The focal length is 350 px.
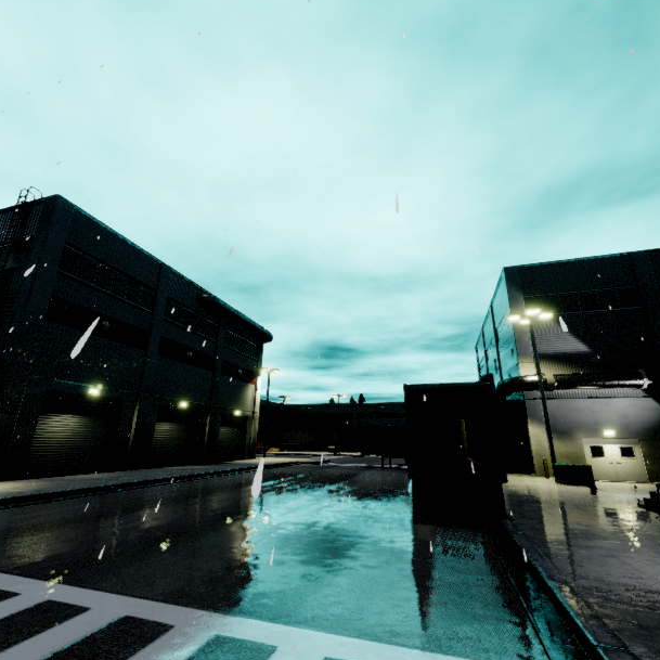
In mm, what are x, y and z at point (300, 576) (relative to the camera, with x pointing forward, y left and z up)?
(6008, 522, -4311)

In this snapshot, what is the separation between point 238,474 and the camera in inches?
933

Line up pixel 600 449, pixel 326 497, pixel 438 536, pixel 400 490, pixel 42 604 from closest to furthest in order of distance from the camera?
pixel 42 604, pixel 438 536, pixel 326 497, pixel 400 490, pixel 600 449

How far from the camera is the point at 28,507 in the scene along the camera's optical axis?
37.2 ft

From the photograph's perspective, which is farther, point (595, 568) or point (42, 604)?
point (595, 568)

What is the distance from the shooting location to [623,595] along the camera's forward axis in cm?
484

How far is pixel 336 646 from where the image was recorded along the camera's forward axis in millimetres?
3959

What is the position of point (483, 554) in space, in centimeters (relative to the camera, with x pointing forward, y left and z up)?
(739, -326, -479)

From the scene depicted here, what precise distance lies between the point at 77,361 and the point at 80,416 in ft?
10.7

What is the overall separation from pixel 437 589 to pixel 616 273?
27.8 meters

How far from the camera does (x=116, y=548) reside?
23.9ft

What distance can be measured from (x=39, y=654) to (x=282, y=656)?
104 inches

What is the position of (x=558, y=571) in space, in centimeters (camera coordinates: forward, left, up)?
(563, -369, -392)

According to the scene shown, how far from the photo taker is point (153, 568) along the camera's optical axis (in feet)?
20.4

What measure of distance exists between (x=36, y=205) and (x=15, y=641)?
2353cm

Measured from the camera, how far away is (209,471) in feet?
71.2

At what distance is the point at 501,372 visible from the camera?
1266 inches

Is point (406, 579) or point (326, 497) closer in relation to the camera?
point (406, 579)

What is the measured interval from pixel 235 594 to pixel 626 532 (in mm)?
9119

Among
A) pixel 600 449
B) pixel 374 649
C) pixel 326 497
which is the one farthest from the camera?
pixel 600 449

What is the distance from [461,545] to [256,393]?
3279 centimetres

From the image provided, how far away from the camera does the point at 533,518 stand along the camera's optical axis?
9.75 meters
